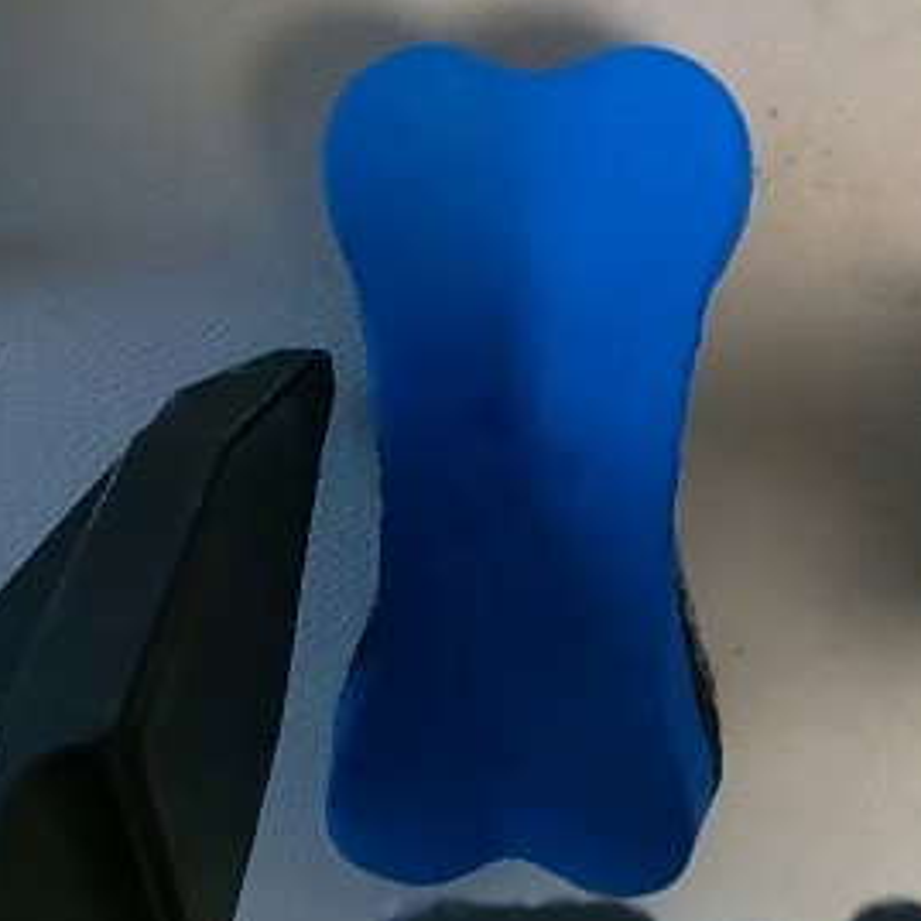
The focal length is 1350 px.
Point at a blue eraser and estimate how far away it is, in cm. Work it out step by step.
Location: (532, 491)
Opposite edges: (537, 70), (537, 867)
Size in the image = 867 - 70 = 797 px
Actual size ≈ 7.0 cm
Distance = focal length × actual size / size in the image = 1350 × 7.0 / 797 = 11.9 cm
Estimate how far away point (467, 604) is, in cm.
11.3
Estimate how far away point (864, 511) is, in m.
0.135
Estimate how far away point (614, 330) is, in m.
0.110
